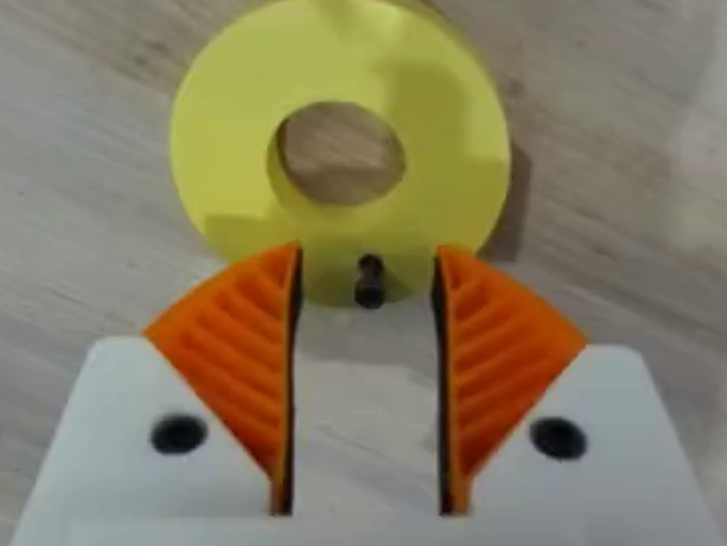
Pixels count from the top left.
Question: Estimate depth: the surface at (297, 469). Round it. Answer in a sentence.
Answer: By my estimate, the surface at (297, 469) is 27 cm from the camera.

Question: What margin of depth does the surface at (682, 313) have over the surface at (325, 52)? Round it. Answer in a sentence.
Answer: The distance from the camera to the surface at (682, 313) minus the distance to the surface at (325, 52) comes out to 5 cm.

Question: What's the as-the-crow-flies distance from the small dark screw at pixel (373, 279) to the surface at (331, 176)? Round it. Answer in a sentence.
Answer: The segment joining the small dark screw at pixel (373, 279) and the surface at (331, 176) has a length of 3 cm.

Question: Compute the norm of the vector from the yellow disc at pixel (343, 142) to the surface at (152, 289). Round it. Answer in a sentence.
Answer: A string stretched from the yellow disc at pixel (343, 142) to the surface at (152, 289) would measure 8 cm.

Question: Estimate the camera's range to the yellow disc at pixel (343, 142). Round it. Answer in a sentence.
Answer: The range from the camera to the yellow disc at pixel (343, 142) is 20 cm.

